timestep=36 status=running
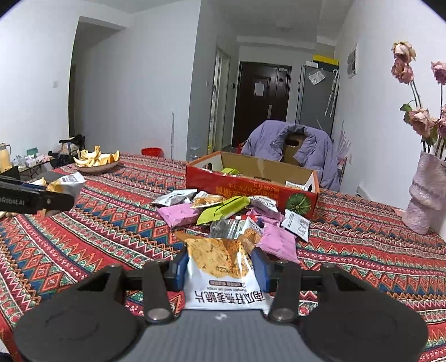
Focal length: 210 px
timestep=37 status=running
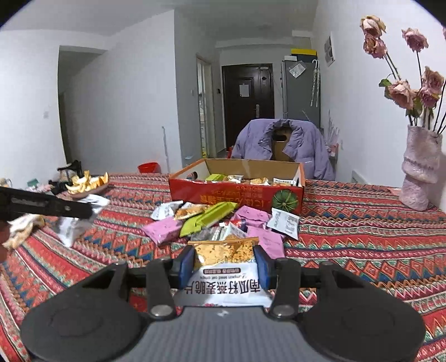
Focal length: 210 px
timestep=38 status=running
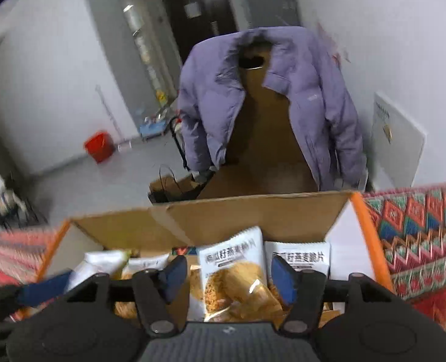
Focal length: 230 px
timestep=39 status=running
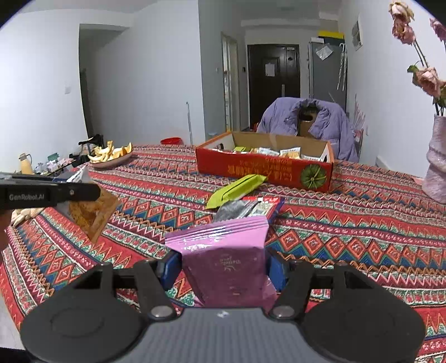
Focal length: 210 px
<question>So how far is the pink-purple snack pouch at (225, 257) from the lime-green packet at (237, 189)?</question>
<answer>About 0.28 m</answer>
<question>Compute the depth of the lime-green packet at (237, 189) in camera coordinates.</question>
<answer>About 0.39 m</answer>
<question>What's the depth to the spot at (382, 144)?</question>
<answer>About 1.11 m</answer>
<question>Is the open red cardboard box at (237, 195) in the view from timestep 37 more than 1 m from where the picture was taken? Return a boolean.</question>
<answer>False</answer>
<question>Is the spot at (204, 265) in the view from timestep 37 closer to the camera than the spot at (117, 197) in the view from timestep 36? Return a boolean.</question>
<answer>True</answer>
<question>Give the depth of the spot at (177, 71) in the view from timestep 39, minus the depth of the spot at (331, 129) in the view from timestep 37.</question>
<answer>0.52 m</answer>
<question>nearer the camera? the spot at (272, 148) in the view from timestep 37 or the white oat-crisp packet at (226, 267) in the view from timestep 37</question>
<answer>The white oat-crisp packet at (226, 267) in the view from timestep 37</answer>
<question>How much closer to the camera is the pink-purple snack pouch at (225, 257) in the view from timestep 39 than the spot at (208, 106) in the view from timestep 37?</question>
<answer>3.82 m</answer>
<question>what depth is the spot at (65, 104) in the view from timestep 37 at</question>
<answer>About 3.10 m</answer>
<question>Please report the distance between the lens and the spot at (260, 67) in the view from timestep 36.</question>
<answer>About 4.33 m</answer>
